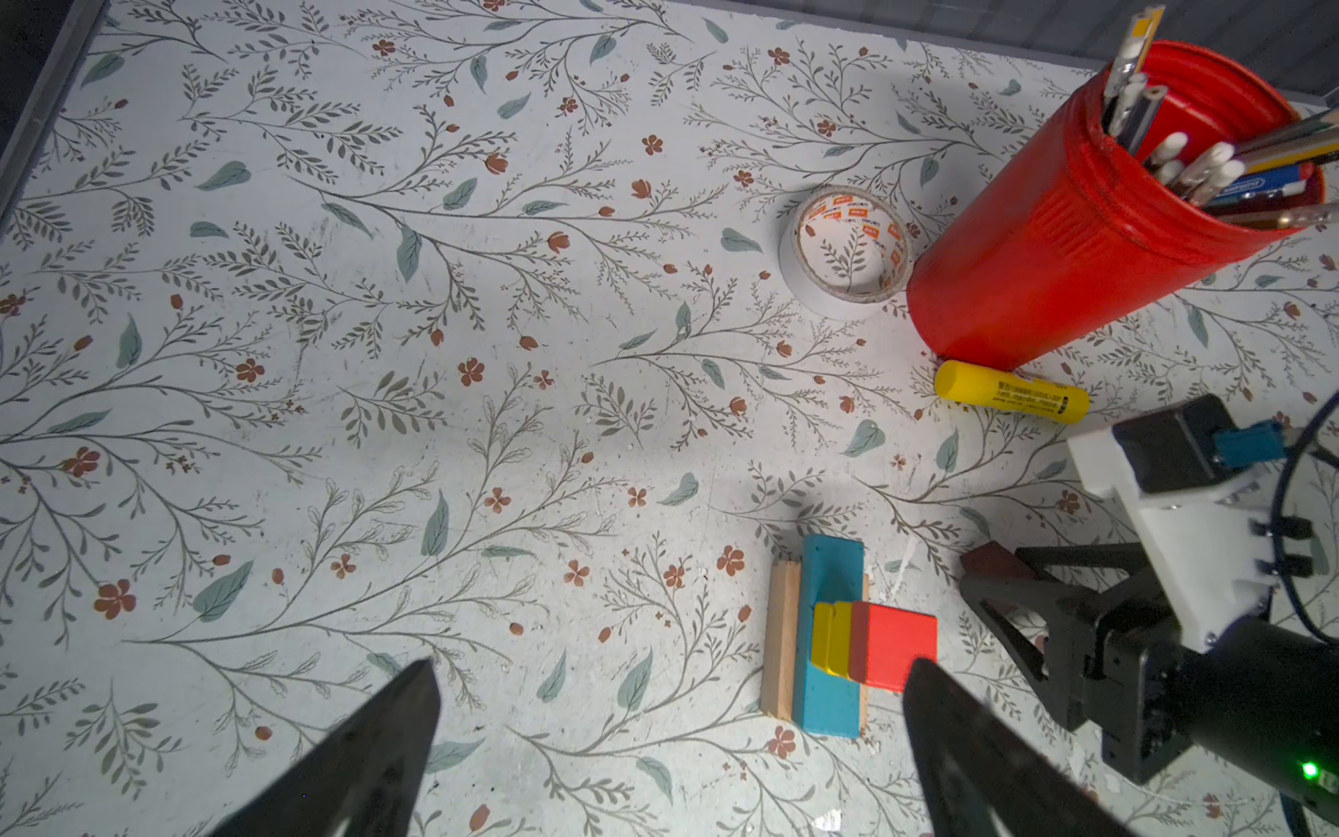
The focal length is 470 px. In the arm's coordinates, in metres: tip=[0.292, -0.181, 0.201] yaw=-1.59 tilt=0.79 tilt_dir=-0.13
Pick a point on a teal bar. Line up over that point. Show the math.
Teal bar: at (830, 579)
Going straight down, the gripper lands at: (627, 620)
Error right in the picture: about 0.105 m
Error up in the picture: about 0.020 m
Picture right, in the arm's axes = (cos(yaw), sin(yaw)) = (cos(-1.59), sin(-1.59)) = (-0.019, -1.000)
Picture up, in the arm's axes = (-sin(yaw), cos(yaw)) = (1.000, -0.019)
Move = error right * picture right + error up * picture up = 0.105 * (-0.019, -1.000) + 0.020 * (1.000, -0.019) = (0.018, -0.105) m
Target = tip + move = (0.292, -0.181) + (0.018, -0.105) = (0.310, -0.286) m
Distance to move = sqrt(0.018^2 + (-0.105)^2) = 0.107 m
Already lined up (within 0.02 m)? 0.107 >= 0.02, so no
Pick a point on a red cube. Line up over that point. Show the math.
Red cube: at (893, 646)
Going straight down, the gripper lands at: (627, 620)
Error right in the picture: about 0.104 m
Error up in the picture: about -0.005 m
Picture right, in the arm's axes = (cos(yaw), sin(yaw)) = (cos(-1.59), sin(-1.59)) = (-0.019, -1.000)
Picture up, in the arm's axes = (-sin(yaw), cos(yaw)) = (1.000, -0.019)
Move = error right * picture right + error up * picture up = 0.104 * (-0.019, -1.000) + (-0.005) * (1.000, -0.019) = (-0.007, -0.104) m
Target = tip + move = (0.292, -0.181) + (-0.007, -0.104) = (0.285, -0.285) m
Distance to move = sqrt((-0.007)^2 + (-0.104)^2) = 0.104 m
Already lined up (within 0.02 m)? 0.104 >= 0.02, so no
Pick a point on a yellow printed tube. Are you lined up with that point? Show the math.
Yellow printed tube: at (1010, 391)
Going straight down, the gripper lands at: (627, 620)
Error right in the picture: about 0.252 m
Error up in the picture: about 0.133 m
Picture right, in the arm's axes = (cos(yaw), sin(yaw)) = (cos(-1.59), sin(-1.59)) = (-0.019, -1.000)
Picture up, in the arm's axes = (-sin(yaw), cos(yaw)) = (1.000, -0.019)
Move = error right * picture right + error up * picture up = 0.252 * (-0.019, -1.000) + 0.133 * (1.000, -0.019) = (0.128, -0.255) m
Target = tip + move = (0.292, -0.181) + (0.128, -0.255) = (0.420, -0.436) m
Distance to move = sqrt(0.128^2 + (-0.255)^2) = 0.285 m
Lined up (within 0.02 m)? 0.285 >= 0.02, so no
